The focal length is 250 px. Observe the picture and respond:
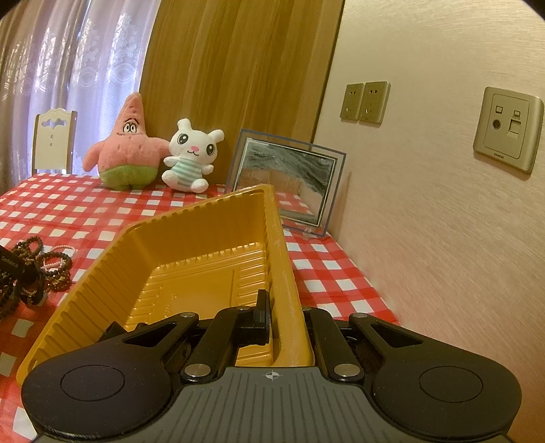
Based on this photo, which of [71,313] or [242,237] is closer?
[71,313]

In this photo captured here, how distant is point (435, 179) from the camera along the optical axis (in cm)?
27.4

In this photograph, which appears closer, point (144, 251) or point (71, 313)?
point (71, 313)

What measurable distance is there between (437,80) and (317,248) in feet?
1.156

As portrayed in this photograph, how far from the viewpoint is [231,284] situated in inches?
9.26

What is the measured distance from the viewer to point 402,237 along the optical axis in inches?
13.16

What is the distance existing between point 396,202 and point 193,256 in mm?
296

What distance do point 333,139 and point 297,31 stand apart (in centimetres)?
33.1

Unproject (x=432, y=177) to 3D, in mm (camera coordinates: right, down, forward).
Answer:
(208, -77, 280)

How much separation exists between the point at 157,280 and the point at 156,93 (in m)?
0.522

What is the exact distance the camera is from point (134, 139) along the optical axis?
49.3 cm

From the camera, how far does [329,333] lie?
0.076 m

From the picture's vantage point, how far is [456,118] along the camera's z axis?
23.1cm

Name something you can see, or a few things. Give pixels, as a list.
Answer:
- yellow plastic tray (279, 245)

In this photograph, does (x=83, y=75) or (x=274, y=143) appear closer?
(x=274, y=143)

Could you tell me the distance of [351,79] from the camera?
483 mm

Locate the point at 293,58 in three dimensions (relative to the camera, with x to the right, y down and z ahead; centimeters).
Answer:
(5.3, -47.1, 55.7)

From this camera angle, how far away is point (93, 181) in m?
0.546
